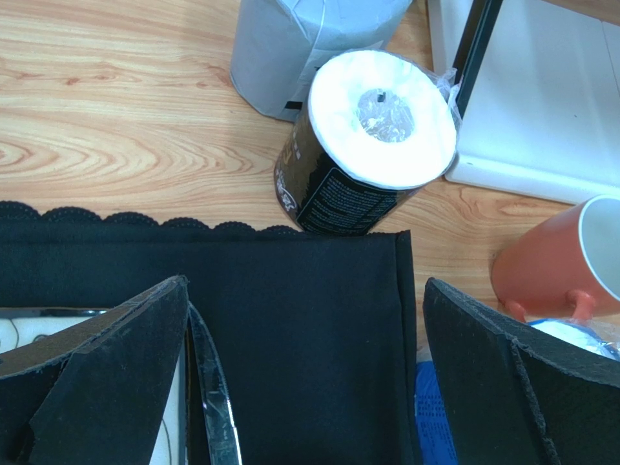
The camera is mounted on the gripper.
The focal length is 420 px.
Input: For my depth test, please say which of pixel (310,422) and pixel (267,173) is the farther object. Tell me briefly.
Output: pixel (267,173)
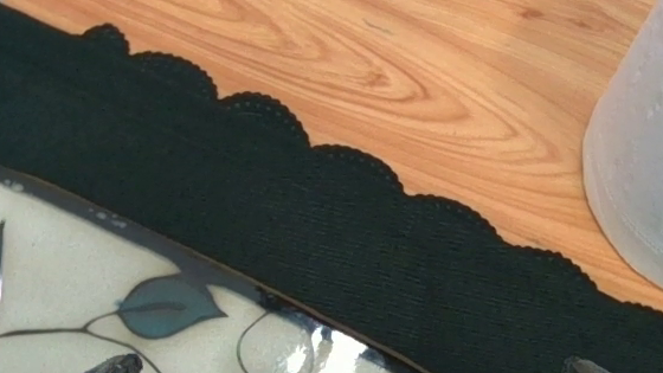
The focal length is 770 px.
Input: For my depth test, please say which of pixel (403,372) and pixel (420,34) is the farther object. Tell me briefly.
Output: pixel (420,34)
